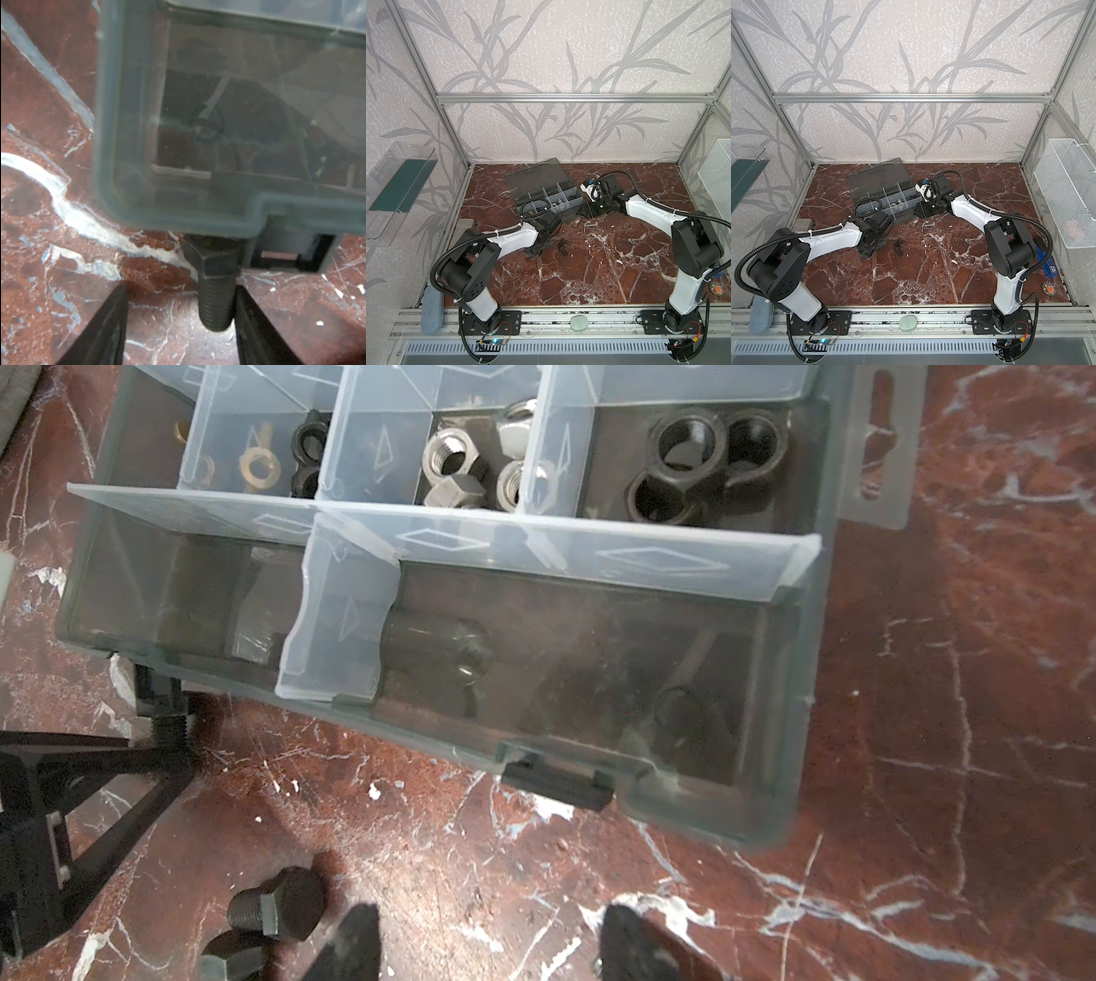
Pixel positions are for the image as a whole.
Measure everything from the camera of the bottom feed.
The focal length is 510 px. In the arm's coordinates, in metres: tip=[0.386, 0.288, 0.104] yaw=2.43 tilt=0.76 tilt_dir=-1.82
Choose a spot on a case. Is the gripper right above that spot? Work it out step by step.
Case: at (560, 732)
Going straight down, the gripper lands at: (581, 844)
Offset right in the picture ≈ -0.006 m
Offset up in the picture ≈ 0.036 m
Picture right, in the arm's axes = (cos(yaw), sin(yaw)) = (cos(2.43), sin(2.43)) = (-0.757, 0.653)
Picture up, in the arm's axes = (-sin(yaw), cos(yaw)) = (-0.653, -0.757)
Move = offset right × picture right + offset up × picture up = -0.006 × (-0.757, 0.653) + 0.036 × (-0.653, -0.757) = (-0.019, -0.031) m
New position = tip + move = (0.386, 0.288) + (-0.019, -0.031) = (0.367, 0.257) m
Length of the move = √((-0.019)² + (-0.031)²) = 0.036 m
Lined up (within 0.02 m)? 0.036 ≥ 0.02, so no
